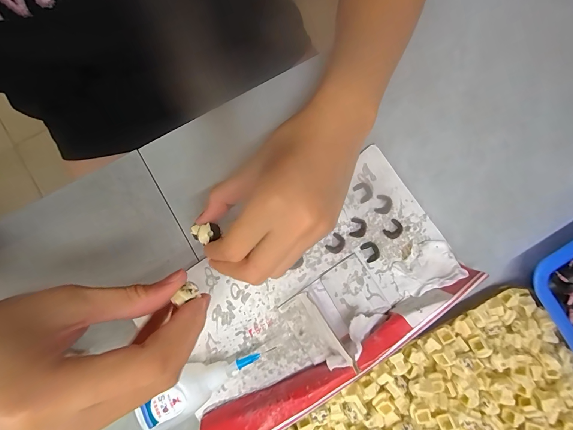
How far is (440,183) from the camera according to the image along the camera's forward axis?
10.00 inches

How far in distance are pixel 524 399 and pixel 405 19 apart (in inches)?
11.98

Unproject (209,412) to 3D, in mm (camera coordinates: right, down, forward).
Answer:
(-57, 146, 226)

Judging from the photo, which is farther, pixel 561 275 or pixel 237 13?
pixel 237 13

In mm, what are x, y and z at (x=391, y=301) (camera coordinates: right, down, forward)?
(85, 70, 239)

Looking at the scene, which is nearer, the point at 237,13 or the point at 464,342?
the point at 464,342

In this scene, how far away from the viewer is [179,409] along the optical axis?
21.2cm

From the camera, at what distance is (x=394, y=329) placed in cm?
21.4

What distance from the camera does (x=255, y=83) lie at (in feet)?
1.345

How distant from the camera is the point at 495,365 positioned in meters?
0.218

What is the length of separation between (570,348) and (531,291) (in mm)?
46

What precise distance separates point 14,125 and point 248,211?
1255mm

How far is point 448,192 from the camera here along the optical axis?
0.253 meters

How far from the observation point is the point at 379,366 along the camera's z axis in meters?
0.228

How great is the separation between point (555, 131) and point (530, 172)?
0.154 ft

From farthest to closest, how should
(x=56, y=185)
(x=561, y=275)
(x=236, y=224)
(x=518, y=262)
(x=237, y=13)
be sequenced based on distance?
(x=56, y=185)
(x=237, y=13)
(x=518, y=262)
(x=561, y=275)
(x=236, y=224)

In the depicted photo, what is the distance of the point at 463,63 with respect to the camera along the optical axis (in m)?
0.268

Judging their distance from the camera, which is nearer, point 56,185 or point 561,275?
point 561,275

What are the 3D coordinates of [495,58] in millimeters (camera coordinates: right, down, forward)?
(196, -147, 267)

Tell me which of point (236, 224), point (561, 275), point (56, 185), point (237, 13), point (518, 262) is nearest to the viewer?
point (236, 224)

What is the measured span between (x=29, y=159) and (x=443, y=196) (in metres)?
1.257

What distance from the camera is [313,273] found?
0.796 ft

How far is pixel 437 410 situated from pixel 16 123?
1361 mm
